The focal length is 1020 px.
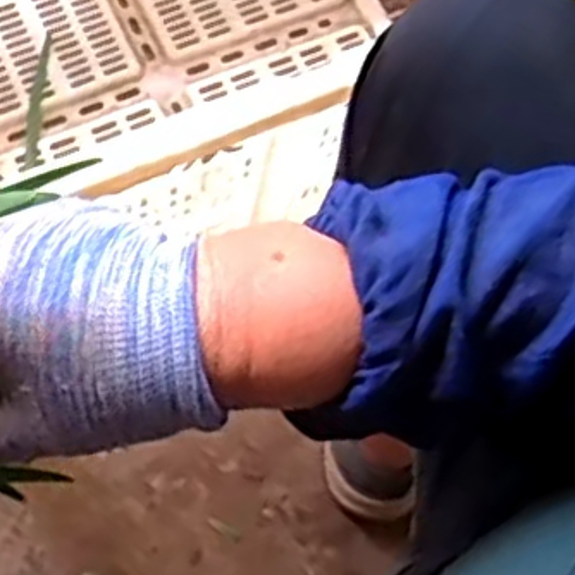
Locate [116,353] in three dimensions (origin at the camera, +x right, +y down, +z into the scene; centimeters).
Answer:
(-5.6, 2.1, 33.6)

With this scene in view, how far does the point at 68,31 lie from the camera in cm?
99.1

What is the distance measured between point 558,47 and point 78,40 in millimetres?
622

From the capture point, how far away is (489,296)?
35.8cm

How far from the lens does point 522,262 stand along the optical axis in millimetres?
366

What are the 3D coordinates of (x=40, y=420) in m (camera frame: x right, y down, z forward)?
(-0.081, 0.043, 0.341)

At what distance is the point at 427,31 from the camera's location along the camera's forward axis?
0.492 meters

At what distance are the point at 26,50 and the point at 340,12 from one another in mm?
324

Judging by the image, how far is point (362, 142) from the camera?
0.530 m

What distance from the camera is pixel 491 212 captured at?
378 mm

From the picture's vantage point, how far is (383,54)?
51.0cm

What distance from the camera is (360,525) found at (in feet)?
2.875

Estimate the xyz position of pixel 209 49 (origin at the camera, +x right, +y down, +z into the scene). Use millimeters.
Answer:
(-78, -239, 1004)

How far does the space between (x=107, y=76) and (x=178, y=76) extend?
70 millimetres

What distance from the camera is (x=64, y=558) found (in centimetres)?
84.6
